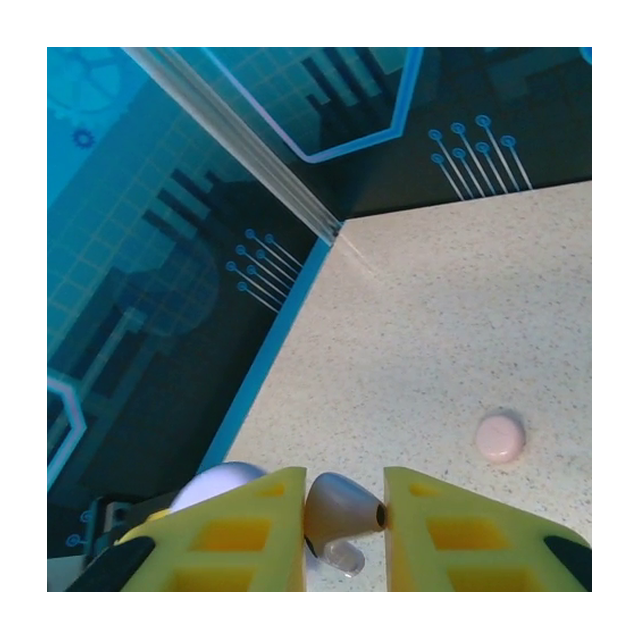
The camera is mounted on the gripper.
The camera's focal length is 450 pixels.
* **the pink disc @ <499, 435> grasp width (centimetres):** 4.5
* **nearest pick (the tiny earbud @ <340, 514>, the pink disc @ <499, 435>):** tiny earbud
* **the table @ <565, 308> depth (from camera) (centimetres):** 49.5
